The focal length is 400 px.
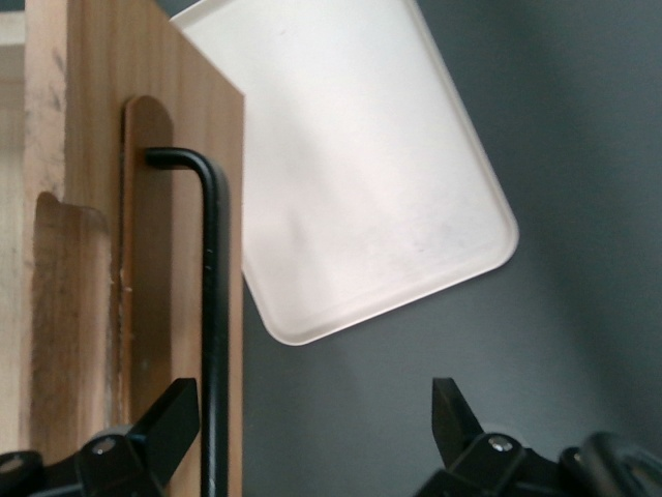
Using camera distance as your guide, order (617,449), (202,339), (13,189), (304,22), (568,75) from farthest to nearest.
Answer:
(304,22) → (568,75) → (13,189) → (202,339) → (617,449)

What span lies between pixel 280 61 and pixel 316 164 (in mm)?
120

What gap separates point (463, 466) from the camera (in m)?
0.087

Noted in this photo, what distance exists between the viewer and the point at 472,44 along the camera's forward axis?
15.67 inches

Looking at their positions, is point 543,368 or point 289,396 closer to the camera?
point 543,368

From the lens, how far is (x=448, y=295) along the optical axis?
1.320ft

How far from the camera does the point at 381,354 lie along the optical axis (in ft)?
1.359

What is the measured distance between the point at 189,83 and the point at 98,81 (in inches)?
2.41

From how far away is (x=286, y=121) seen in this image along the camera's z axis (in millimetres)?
430

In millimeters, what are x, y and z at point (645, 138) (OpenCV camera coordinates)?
(292, -105, 372)

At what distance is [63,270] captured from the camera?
12.8 centimetres

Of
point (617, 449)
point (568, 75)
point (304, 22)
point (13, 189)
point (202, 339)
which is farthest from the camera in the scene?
point (304, 22)

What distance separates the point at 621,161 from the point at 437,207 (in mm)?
176

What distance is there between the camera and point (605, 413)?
378mm

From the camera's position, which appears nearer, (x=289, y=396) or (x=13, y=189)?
(x=13, y=189)

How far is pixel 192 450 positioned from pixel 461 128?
1.191ft

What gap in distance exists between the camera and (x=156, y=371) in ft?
0.501

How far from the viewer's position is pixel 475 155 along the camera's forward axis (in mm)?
398

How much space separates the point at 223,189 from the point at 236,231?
0.241ft

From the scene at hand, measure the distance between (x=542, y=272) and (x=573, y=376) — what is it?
104 mm

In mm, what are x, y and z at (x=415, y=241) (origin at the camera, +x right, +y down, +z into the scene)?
(81, -8, 408)

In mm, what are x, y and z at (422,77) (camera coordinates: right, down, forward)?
(89, -176, 406)

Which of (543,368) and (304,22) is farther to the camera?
(304,22)
